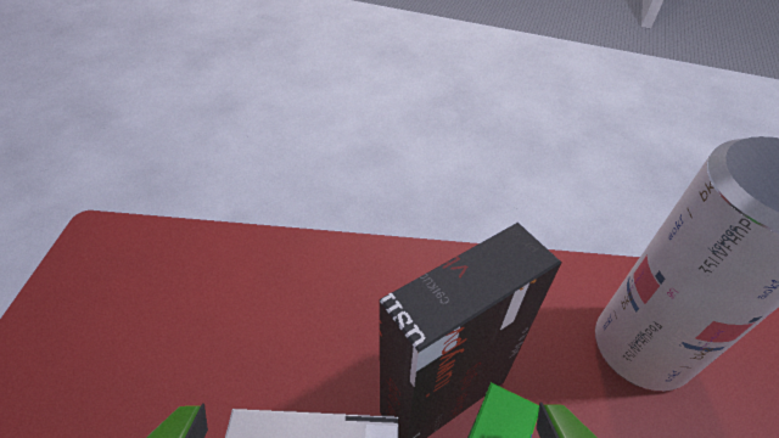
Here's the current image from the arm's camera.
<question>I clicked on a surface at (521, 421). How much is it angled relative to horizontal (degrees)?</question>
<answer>0°.</answer>
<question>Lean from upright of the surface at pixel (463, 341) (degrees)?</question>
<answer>0°.</answer>
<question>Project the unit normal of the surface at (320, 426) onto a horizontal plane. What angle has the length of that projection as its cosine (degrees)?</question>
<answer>90°.</answer>
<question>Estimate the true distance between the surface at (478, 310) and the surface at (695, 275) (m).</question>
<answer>0.10 m.</answer>
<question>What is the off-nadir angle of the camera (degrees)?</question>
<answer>41°.</answer>
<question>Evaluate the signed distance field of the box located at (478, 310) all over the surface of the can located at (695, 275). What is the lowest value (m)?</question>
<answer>0.06 m.</answer>
